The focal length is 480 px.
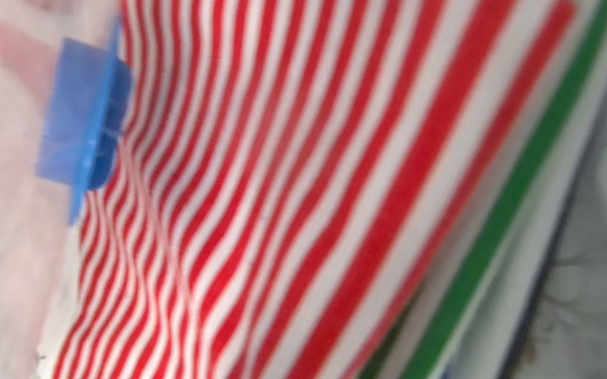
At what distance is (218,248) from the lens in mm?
131

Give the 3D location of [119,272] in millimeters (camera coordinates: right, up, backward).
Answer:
(-67, -28, -166)

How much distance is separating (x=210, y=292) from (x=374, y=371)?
5.1 centimetres

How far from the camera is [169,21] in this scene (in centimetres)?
13.7

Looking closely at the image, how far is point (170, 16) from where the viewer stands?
0.448 ft

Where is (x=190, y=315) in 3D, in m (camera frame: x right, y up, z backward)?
(-0.034, -0.035, -0.138)

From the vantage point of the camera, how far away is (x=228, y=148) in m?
0.130

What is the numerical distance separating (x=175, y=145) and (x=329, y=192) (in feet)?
0.177

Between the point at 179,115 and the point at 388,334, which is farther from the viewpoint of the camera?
the point at 179,115

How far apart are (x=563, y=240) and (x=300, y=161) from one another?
5.7 cm

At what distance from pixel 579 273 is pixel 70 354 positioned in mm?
179

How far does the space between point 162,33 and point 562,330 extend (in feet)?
0.398

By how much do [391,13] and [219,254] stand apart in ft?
0.229

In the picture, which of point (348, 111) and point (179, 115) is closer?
point (348, 111)

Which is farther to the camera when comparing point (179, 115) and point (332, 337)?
point (179, 115)

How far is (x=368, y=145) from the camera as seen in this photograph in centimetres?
10.7

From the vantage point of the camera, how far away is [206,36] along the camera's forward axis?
13.0 cm

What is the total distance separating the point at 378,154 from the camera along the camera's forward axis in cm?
10.6

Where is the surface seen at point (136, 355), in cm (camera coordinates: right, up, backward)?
(-5.9, -5.4, -15.9)

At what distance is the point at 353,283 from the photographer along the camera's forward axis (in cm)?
10.8

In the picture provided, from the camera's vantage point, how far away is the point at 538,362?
10.6 cm
